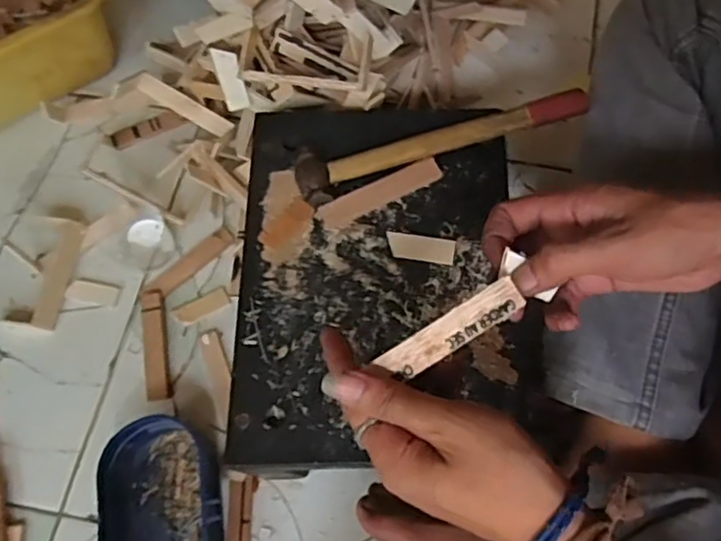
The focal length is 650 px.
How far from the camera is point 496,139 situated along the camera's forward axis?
50.5cm

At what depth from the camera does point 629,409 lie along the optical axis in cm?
44.5

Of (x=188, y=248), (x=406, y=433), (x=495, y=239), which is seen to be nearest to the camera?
(x=406, y=433)

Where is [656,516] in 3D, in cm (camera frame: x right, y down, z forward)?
(18.4, 15.2, 39.1)

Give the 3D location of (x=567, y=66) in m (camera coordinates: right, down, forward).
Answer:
(0.231, -0.227, 0.695)

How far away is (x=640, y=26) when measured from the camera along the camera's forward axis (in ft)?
1.557

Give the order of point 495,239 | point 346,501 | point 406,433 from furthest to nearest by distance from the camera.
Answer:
point 346,501, point 495,239, point 406,433

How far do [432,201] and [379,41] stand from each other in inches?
6.40

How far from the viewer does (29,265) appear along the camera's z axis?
2.089ft

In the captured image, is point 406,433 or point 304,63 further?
point 304,63

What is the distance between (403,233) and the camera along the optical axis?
486mm

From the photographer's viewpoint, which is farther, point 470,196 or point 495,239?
point 470,196

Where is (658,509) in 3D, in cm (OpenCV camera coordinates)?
(18.6, 14.9, 39.4)

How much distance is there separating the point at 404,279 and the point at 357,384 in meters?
0.156

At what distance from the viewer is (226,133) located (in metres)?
0.643

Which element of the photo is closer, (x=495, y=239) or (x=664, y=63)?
(x=495, y=239)

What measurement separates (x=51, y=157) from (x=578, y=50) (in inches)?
22.48

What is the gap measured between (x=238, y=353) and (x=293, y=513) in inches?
6.66

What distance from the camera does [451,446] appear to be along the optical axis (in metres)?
0.315

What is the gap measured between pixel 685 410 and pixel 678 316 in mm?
66

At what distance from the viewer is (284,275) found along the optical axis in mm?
485

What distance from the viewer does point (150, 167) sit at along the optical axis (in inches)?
26.44

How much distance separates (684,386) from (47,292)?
551 mm
